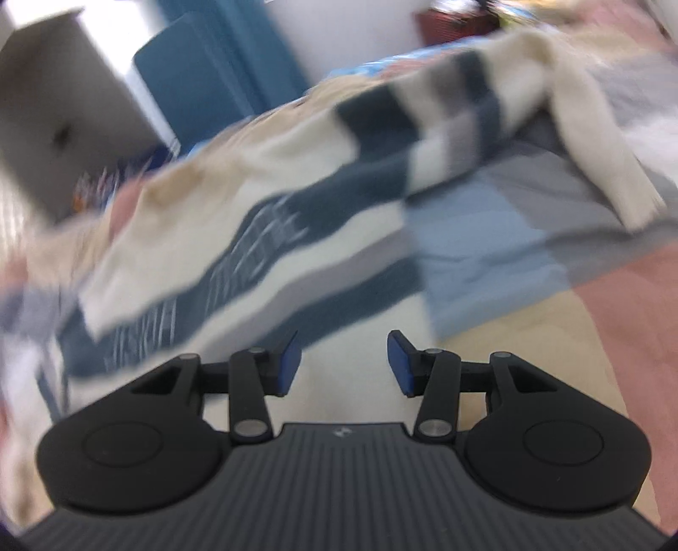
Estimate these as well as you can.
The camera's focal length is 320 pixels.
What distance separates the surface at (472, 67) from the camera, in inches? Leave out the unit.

9.9

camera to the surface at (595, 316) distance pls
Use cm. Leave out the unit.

15.5

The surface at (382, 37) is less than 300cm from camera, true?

Yes.

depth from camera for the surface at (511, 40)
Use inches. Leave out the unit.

9.1

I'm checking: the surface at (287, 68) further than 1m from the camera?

Yes.

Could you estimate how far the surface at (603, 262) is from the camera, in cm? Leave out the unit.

17.1

